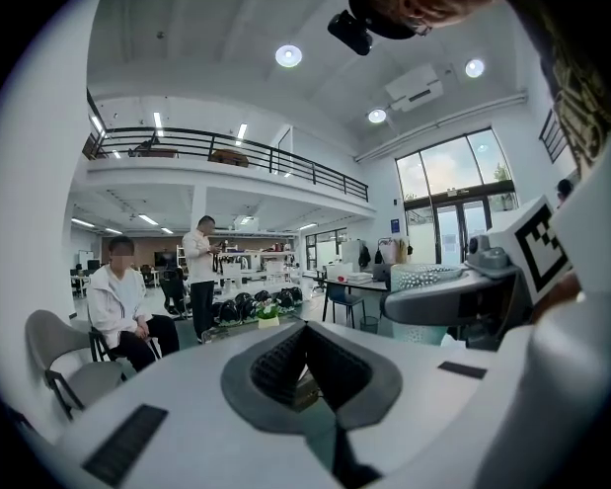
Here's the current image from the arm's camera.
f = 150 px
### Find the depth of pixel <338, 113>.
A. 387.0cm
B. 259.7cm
A. 387.0cm

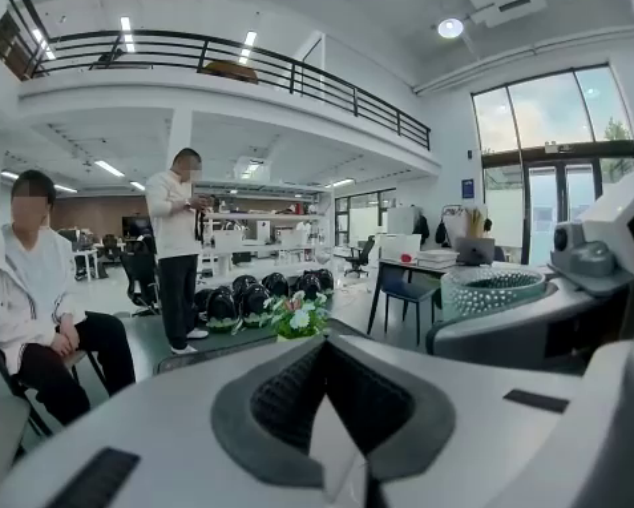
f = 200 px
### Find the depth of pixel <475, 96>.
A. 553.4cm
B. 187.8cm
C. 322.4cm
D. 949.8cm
C. 322.4cm

